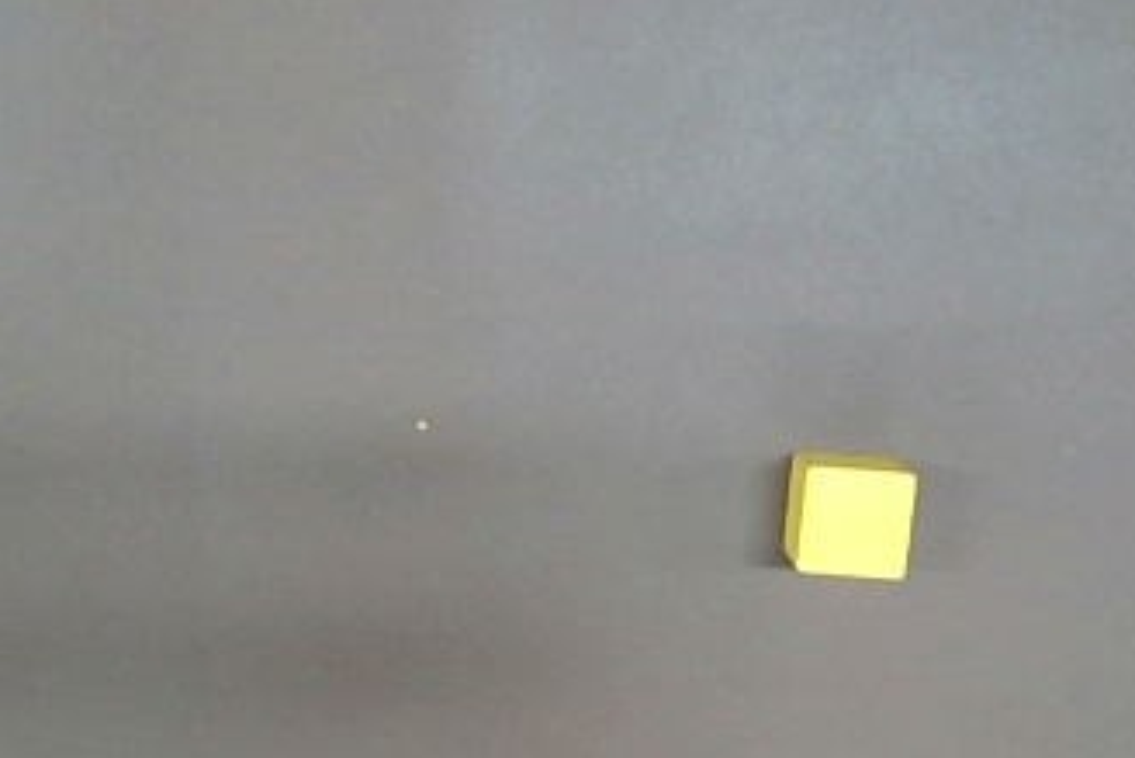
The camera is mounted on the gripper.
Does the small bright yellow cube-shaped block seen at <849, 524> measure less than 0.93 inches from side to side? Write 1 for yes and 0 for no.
0
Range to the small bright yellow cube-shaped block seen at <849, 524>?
604 millimeters
